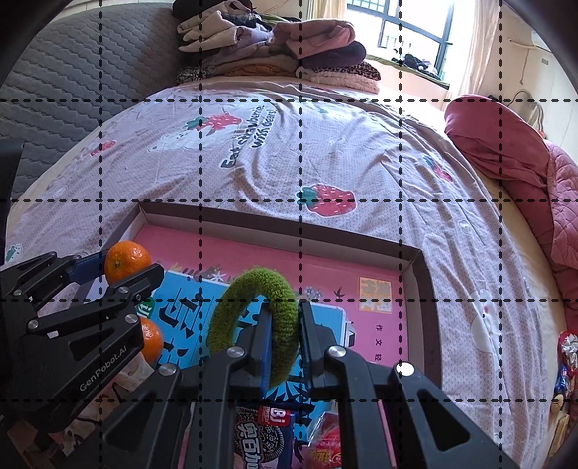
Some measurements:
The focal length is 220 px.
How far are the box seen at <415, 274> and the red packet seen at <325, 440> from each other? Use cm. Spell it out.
sixteen centimetres
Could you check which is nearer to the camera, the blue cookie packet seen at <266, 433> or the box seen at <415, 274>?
the blue cookie packet
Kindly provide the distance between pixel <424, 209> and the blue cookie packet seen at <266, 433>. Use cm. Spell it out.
thirty-two centimetres
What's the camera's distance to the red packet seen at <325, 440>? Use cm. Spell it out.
eight centimetres
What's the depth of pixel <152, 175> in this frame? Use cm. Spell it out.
twenty-six centimetres
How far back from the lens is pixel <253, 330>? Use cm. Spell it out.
nine centimetres
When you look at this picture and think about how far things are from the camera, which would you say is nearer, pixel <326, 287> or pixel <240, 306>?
pixel <240, 306>
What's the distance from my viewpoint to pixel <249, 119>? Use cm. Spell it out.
thirty-seven centimetres
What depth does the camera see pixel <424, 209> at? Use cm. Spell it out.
twenty-seven centimetres
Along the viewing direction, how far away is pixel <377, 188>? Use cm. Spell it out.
twenty-eight centimetres
